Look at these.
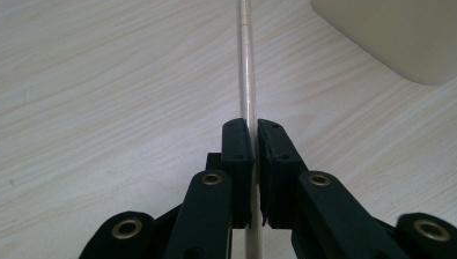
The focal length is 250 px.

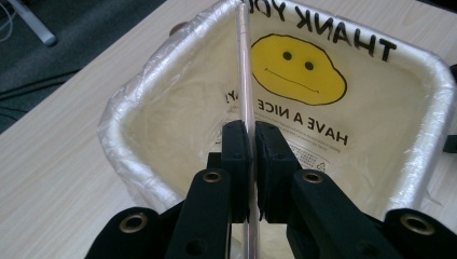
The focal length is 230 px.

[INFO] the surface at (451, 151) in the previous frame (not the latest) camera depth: 161 mm.
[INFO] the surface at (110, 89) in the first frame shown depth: 210 mm.
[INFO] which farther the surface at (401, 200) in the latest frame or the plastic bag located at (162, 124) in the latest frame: The plastic bag located at (162, 124) in the latest frame.
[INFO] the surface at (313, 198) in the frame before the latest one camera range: 66 mm.
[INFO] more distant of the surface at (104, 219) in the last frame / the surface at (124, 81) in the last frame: The surface at (124, 81) in the last frame.
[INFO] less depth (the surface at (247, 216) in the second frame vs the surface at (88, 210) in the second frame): The surface at (247, 216) in the second frame.
